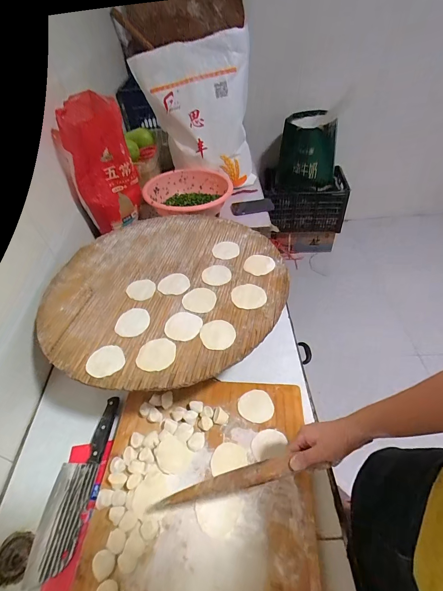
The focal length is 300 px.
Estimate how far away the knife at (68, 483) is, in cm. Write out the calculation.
Edges: (110, 398), (38, 590)
True size across the line of sight ≈ 38.3 cm
Size in pixels = √((110 − 38)² + (590 − 398)²) = 205 px
Depth = focal length × true size / size in pixels = 300 × 38.3 / 205 = 56.0 cm
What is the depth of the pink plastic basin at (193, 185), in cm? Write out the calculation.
Edges: (141, 192), (232, 192)
True size across the line of sight ≈ 31.2 cm
Size in pixels = 232 − 141 = 91 px
Depth = focal length × true size / size in pixels = 300 × 31.2 / 91 = 102.9 cm
